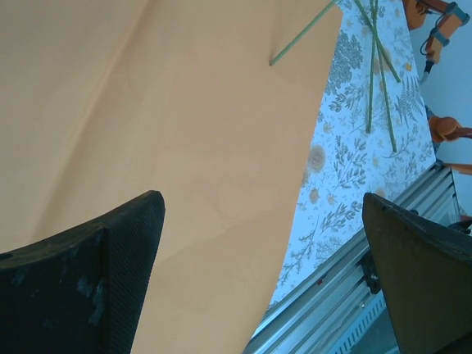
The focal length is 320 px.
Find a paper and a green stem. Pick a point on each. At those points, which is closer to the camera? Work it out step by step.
Paper: at (192, 120), depth ≈ 35.1 cm
Green stem: at (330, 5), depth ≈ 48.1 cm
Compare the depths: 35.1 < 48.1
Closer to the camera: paper
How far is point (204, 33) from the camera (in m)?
0.365
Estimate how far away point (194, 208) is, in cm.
34.8
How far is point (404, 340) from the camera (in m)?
0.104
